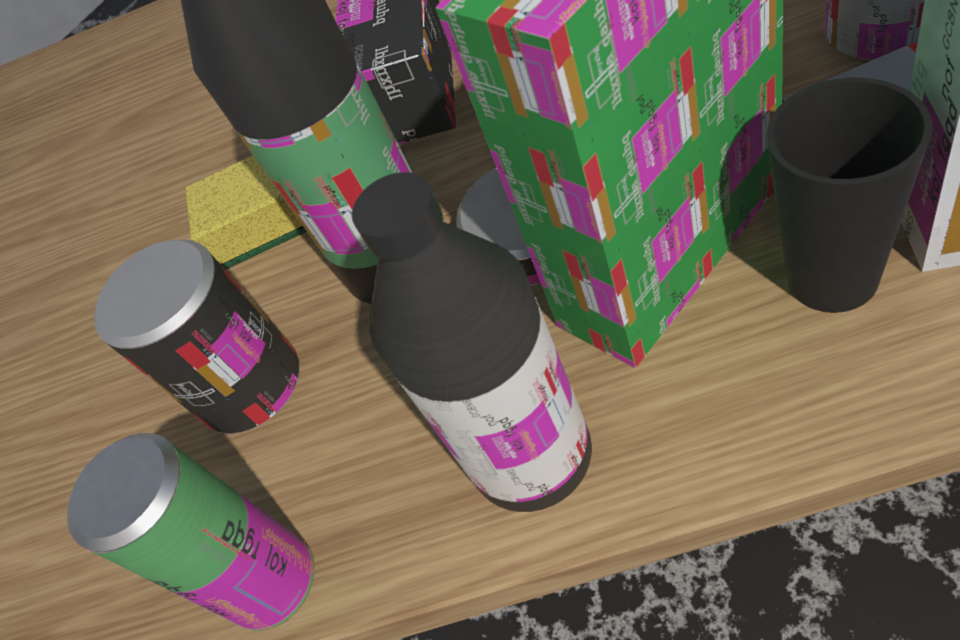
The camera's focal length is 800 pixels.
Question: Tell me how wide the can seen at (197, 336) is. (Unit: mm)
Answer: 71

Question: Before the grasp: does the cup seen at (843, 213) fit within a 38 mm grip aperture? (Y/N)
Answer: N

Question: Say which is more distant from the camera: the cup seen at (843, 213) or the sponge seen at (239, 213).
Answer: sponge

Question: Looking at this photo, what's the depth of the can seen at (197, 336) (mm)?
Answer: 429

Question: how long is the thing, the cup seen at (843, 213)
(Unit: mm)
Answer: 119

